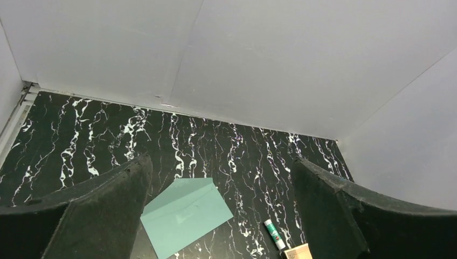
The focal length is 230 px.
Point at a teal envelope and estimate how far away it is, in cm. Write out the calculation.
Location: (187, 210)
Opposite edges: (147, 234), (217, 190)
Size in pixels = √((217 − 147)² + (234 − 190)²) = 83 px
Real size ≈ 21.4 cm
Depth = focal length × real size ÷ size in pixels = 230 × 21.4 ÷ 83 = 59.3 cm
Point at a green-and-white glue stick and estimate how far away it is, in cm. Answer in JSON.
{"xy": [270, 226], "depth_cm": 64.5}
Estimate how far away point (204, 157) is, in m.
0.719
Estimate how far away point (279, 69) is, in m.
0.721
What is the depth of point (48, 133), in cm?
57.8
